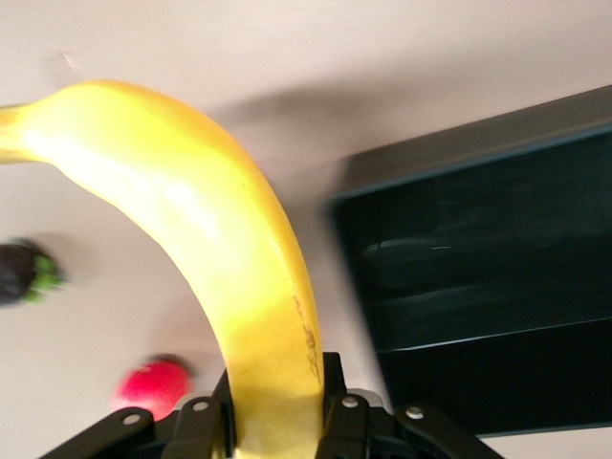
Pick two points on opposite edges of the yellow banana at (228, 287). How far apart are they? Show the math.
Physical size ≈ 12.5 cm
Edges: (67, 88), (322, 403)
Apparent size = √((322 - 67)² + (403 - 88)²) = 405 px
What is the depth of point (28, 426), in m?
0.536
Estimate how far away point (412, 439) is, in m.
0.101
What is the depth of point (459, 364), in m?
0.361
